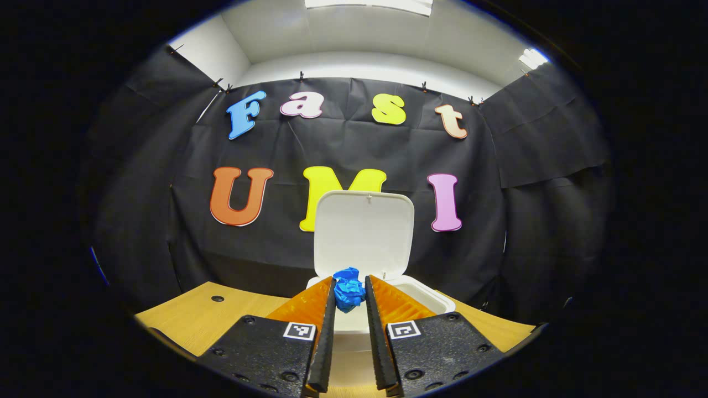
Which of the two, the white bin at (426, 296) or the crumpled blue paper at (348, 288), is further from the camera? The white bin.
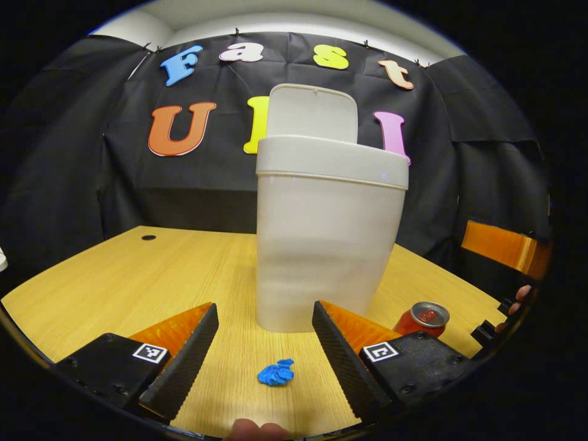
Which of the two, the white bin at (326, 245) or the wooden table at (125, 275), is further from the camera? The wooden table.
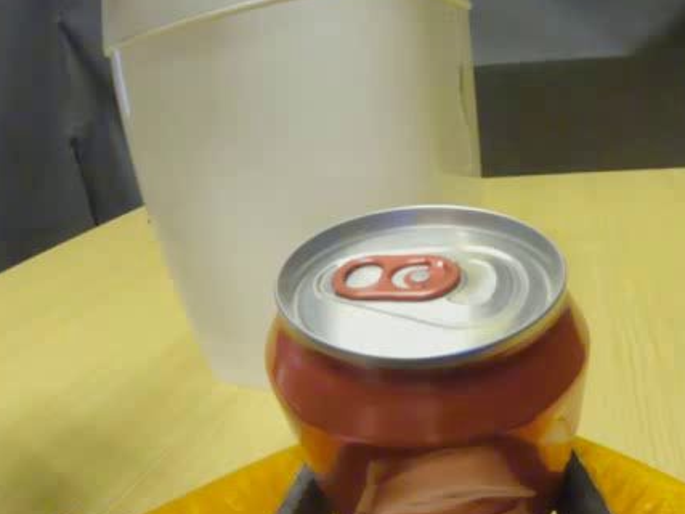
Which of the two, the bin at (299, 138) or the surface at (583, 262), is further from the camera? The surface at (583, 262).
